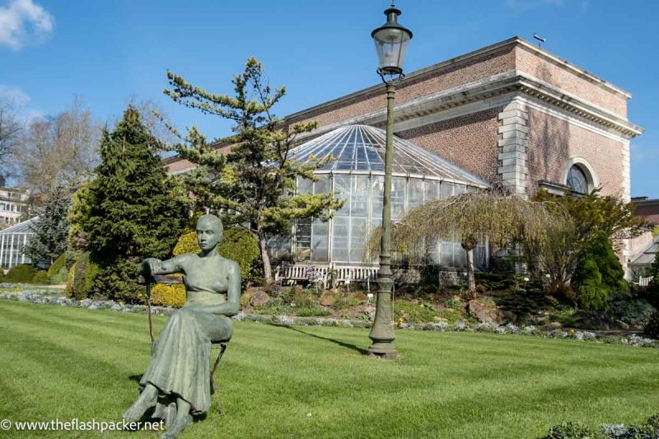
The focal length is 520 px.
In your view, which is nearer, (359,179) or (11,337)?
(11,337)

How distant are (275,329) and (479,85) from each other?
609 inches

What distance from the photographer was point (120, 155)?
1454 cm

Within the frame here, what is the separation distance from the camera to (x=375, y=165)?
17969 mm

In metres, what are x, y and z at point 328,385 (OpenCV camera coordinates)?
(-0.01, 1.66, 5.18)

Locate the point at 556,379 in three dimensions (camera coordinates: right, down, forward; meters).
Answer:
(2.55, 1.79, 5.80)

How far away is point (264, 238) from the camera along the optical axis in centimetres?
1549

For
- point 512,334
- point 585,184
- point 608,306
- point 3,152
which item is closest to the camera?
point 512,334

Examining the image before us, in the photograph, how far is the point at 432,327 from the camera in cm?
1125

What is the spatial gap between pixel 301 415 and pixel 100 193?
12338 millimetres

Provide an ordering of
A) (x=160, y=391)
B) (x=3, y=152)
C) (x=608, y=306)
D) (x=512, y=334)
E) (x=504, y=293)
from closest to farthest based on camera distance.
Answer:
(x=160, y=391) < (x=512, y=334) < (x=608, y=306) < (x=504, y=293) < (x=3, y=152)

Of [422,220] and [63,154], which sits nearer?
[422,220]

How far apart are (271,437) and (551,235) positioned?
11.6m

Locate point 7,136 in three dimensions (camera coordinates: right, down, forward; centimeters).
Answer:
(-2089, -540, 3359)

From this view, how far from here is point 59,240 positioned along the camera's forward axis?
92.4 ft

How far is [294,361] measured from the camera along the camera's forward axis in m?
6.32

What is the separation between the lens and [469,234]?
547 inches

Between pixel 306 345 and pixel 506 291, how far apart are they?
30.4ft

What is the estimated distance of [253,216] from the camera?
15211 mm

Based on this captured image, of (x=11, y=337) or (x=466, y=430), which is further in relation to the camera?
(x=11, y=337)

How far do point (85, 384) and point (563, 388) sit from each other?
478 centimetres

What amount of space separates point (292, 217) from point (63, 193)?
19520mm

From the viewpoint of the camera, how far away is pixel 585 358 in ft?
24.2
